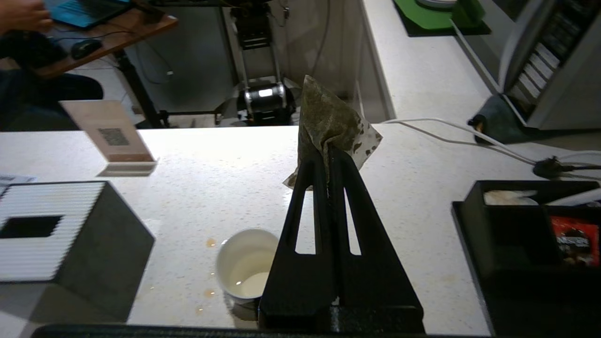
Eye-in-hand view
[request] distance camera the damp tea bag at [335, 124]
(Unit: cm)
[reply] It's about 12.6 cm away.
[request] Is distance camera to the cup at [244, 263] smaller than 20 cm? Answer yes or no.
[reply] No.
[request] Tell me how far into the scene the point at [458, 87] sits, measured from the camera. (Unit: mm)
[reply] 701 mm or so.
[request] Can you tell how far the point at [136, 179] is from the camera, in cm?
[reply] It's roughly 58.7 cm from the lens.
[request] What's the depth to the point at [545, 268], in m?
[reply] The depth is 0.362 m.
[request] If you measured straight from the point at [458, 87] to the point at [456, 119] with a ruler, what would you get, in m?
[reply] Close to 0.117 m.
